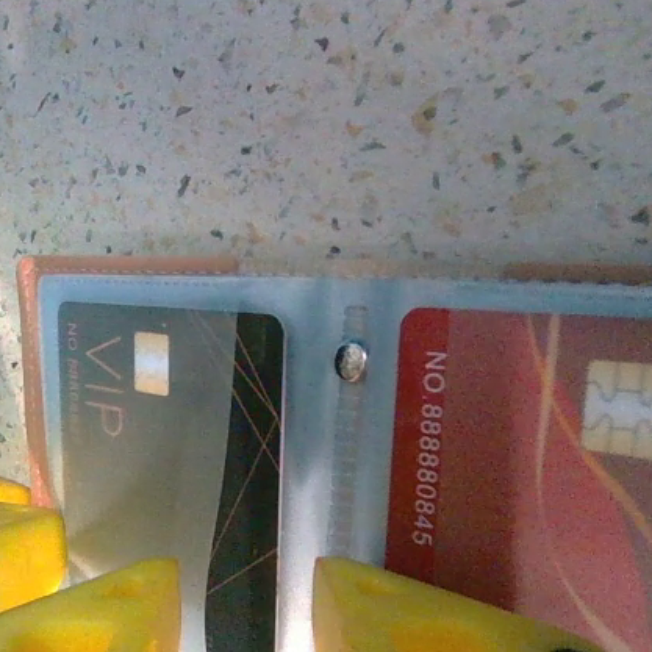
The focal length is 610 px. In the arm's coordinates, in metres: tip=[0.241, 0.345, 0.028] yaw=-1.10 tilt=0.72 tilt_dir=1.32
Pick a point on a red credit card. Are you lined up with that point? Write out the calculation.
Red credit card: pixel (563, 466)
Going straight down, the gripper lands at: (276, 571)
Error right in the picture ≈ 0.042 m
Error up in the picture ≈ 0.020 m
Picture right, in the arm's axes = (cos(yaw), sin(yaw)) = (cos(-1.10), sin(-1.10)) = (0.454, -0.891)
Picture up, in the arm's axes = (-sin(yaw), cos(yaw)) = (0.891, 0.454)
Move = error right × picture right + error up × picture up = 0.042 × (0.454, -0.891) + 0.020 × (0.891, 0.454) = (0.037, -0.028) m
Goal = tip + move = (0.241, 0.345) + (0.037, -0.028) = (0.278, 0.317) m
Length of the move = √(0.037² + (-0.028)²) = 0.046 m
Lined up (within 0.02 m)? 0.046 ≥ 0.02, so no
